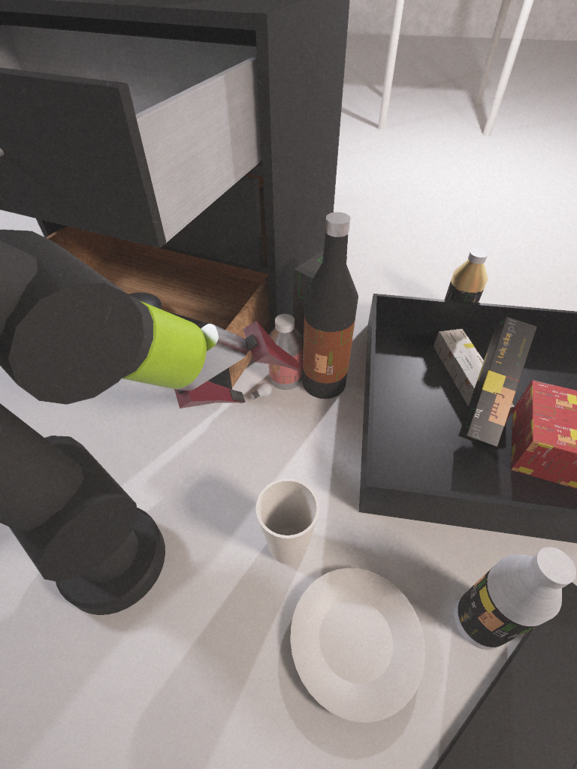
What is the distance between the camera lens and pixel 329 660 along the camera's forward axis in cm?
46.3

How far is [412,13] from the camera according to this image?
2665 mm

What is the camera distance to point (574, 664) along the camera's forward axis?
0.452 m

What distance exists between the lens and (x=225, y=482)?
612 millimetres

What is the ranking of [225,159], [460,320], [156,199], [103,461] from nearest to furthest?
[156,199]
[225,159]
[103,461]
[460,320]

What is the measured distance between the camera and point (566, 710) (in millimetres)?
427

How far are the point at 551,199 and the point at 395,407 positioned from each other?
0.943m

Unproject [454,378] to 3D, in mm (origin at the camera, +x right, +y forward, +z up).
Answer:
(288, 729, 11)

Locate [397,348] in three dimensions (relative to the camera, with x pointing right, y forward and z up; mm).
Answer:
(205, 792, 68)

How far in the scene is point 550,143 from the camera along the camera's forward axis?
1.477 metres

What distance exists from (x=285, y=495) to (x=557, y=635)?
0.340m

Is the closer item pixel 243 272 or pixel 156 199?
pixel 156 199

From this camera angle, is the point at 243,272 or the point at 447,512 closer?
the point at 447,512

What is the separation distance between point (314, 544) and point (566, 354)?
59.3 cm

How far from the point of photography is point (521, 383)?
732 millimetres

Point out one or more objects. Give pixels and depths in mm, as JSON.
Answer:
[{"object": "box", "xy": [497, 382], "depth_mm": 610}]

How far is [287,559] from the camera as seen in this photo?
0.513 metres

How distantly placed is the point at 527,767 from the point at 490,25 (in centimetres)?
358.6
